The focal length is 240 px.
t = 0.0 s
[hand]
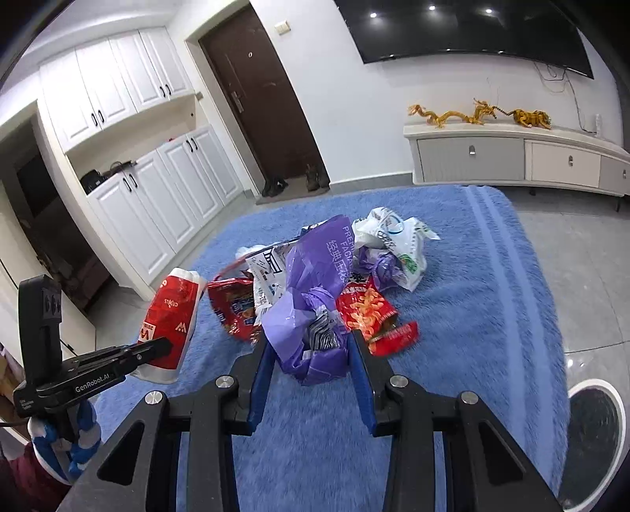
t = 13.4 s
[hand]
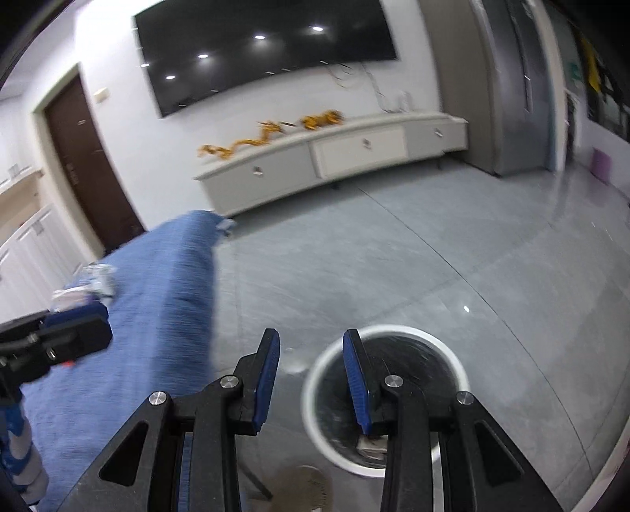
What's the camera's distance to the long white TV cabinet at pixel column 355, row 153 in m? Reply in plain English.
Its depth is about 1.25 meters.
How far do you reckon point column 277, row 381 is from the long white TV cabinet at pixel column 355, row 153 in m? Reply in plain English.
It's about 1.21 meters.
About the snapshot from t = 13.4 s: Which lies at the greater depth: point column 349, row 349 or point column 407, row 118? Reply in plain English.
Farther: point column 407, row 118
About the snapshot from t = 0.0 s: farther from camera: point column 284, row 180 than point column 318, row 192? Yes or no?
Yes.
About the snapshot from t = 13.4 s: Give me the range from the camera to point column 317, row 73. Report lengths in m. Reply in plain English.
Maybe 1.12 meters.
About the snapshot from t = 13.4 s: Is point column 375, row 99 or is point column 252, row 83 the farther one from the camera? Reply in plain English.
Point column 375, row 99 is deeper.
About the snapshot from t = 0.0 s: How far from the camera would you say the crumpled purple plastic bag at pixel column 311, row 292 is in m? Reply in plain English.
It's 0.12 meters away.
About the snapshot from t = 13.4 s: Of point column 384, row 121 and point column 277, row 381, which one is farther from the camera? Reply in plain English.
Farther: point column 384, row 121
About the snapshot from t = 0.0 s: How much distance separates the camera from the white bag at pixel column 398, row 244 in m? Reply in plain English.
It's about 0.22 meters away.
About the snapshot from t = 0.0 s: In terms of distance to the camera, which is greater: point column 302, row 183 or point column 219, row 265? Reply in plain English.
Point column 302, row 183 sits farther back.
